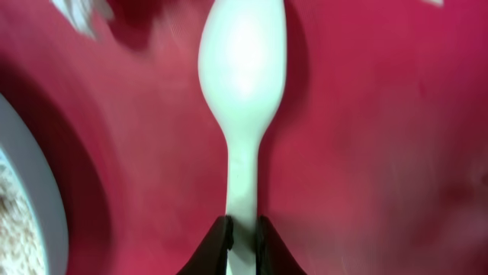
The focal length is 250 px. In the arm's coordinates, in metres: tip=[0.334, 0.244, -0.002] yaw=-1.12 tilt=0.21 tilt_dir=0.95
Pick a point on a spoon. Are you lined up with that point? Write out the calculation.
Spoon: pixel (243, 69)
Going straight down, the gripper lands at: (241, 227)
Offset right in the image: about 0.001 m
Offset up in the image: about 0.059 m
Image right, in the arm's axes = (cos(yaw), sin(yaw)) = (cos(-1.12), sin(-1.12)) = (0.436, -0.900)
Image up, in the arm's axes = (-sin(yaw), cos(yaw)) = (0.900, 0.436)
Move = offset right * image right + offset up * image up = 0.001 * (0.436, -0.900) + 0.059 * (0.900, 0.436) = (0.054, 0.025) m
Goal = tip + move = (0.334, 0.244) + (0.054, 0.025) = (0.388, 0.269) m
Distance to move = sqrt(0.054^2 + 0.025^2) = 0.060 m
Lined up (within 0.02 m)? 0.060 >= 0.02, so no
